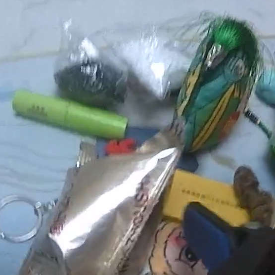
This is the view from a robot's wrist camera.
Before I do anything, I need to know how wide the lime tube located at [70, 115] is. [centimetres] 2.0
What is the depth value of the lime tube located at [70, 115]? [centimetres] 24.6
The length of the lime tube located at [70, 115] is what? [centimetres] 8.2
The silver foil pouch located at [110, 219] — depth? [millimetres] 147
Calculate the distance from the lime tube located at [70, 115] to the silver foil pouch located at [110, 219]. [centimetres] 11.1
